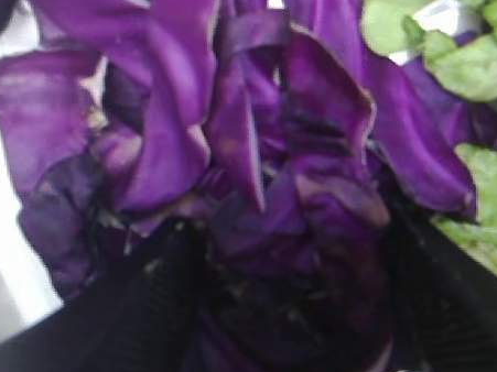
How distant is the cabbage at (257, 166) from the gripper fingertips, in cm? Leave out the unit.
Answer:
2.5
